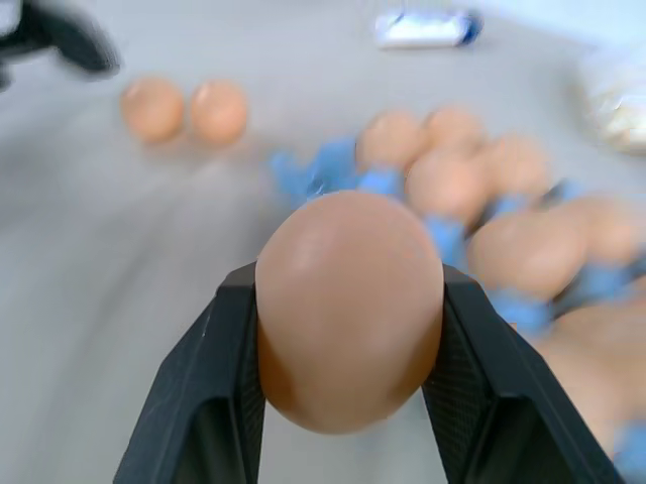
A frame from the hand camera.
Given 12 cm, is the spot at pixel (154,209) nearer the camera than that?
No
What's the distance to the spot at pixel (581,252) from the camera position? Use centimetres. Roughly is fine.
Approximately 15 cm
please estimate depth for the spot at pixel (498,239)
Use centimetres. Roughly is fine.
Approximately 16 cm
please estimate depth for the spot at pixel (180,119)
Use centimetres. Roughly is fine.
Approximately 27 cm
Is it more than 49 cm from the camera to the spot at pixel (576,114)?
No
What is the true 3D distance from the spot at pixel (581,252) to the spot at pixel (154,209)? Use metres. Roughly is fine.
Approximately 0.21 m
